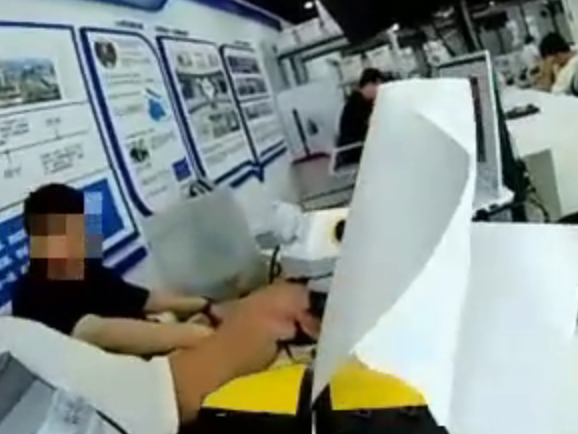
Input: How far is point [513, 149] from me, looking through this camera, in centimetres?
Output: 77.6 centimetres
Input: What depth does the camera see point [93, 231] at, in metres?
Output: 1.654 metres
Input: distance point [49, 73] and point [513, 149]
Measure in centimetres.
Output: 174.2 centimetres
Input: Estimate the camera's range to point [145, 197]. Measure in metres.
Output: 2.072 metres
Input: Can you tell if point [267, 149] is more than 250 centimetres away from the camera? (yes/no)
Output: yes
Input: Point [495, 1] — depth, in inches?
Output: 167.1 inches
